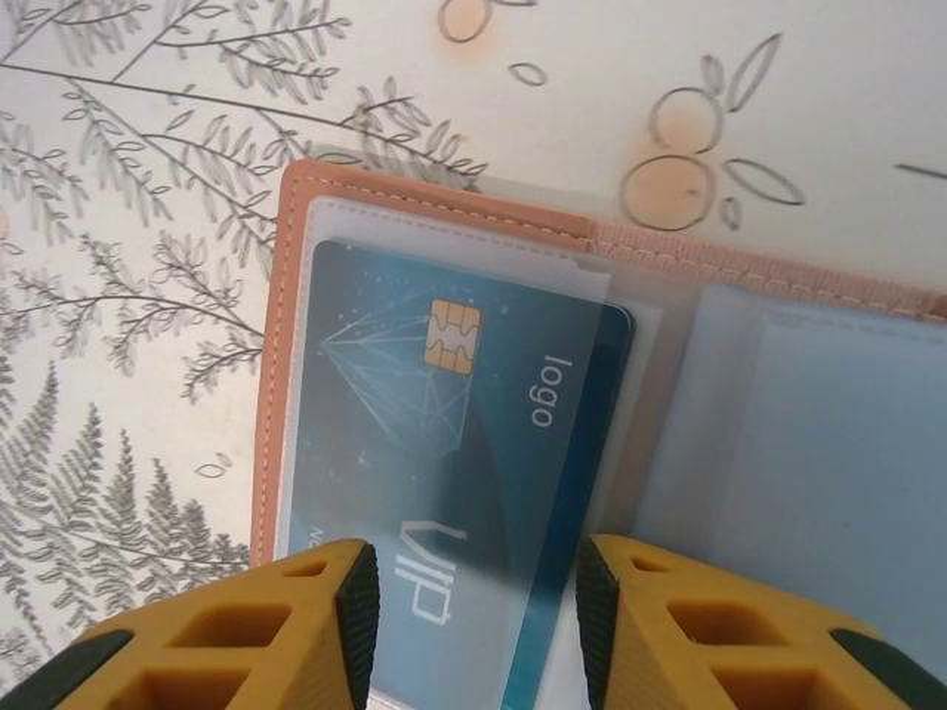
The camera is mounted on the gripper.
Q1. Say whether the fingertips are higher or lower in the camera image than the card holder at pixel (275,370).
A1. lower

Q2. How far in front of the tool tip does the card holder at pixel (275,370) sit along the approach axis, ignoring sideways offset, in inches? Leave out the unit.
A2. 1.5

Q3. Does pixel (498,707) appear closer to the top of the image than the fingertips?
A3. no

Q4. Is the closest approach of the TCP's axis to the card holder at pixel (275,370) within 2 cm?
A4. no

